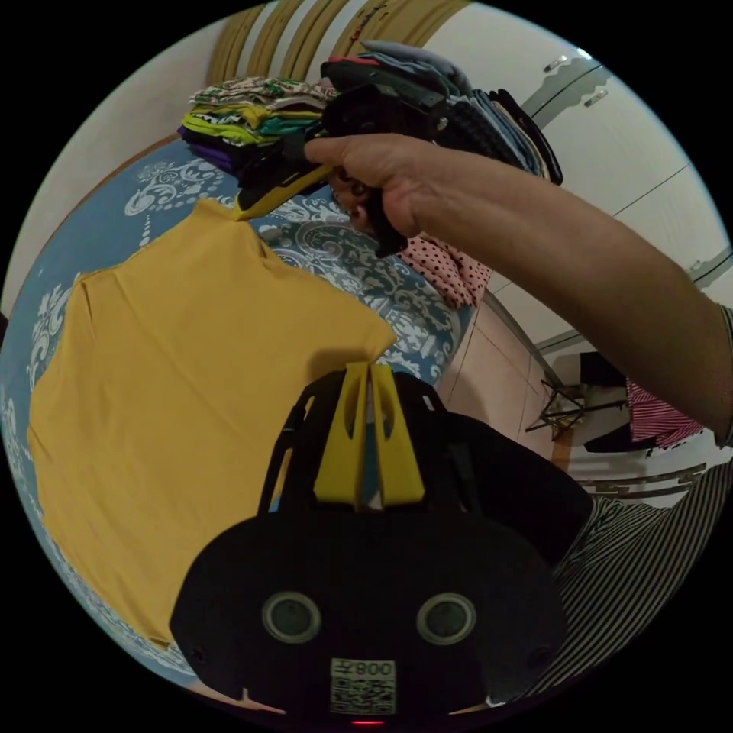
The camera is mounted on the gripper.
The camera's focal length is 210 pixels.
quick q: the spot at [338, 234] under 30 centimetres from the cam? No
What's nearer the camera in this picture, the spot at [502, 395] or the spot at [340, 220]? The spot at [340, 220]
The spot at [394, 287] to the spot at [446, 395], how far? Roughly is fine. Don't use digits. One hundred twenty-three centimetres
